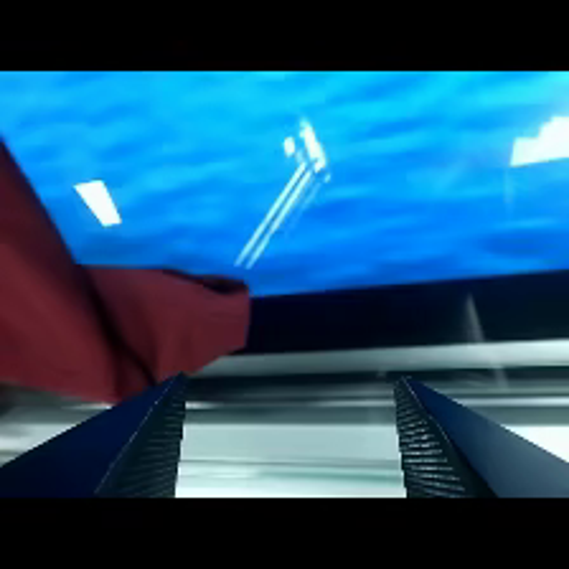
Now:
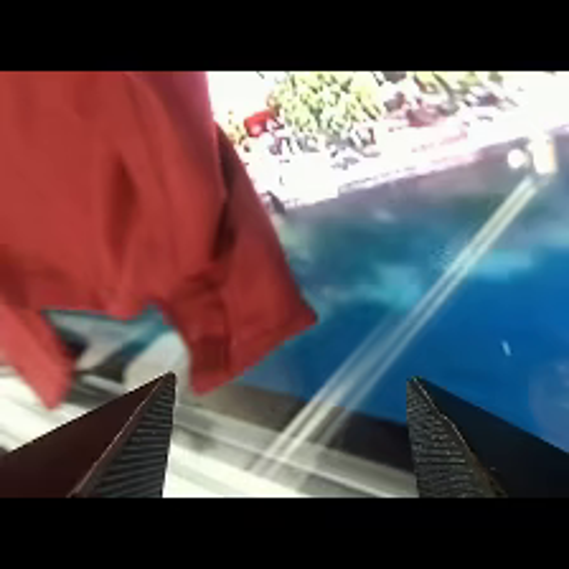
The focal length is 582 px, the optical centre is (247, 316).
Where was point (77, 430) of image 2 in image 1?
on the gripper
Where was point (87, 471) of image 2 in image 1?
on the gripper
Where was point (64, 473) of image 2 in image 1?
on the gripper
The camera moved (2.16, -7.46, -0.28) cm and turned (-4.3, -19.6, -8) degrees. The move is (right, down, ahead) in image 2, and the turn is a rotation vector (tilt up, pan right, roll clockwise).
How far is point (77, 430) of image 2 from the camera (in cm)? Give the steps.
In image 1: it moves with the camera, so can't triangulate
Depth ≈ 13.2 cm
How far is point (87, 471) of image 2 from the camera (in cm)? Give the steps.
In image 1: it moves with the camera, so can't triangulate
Depth ≈ 12.6 cm
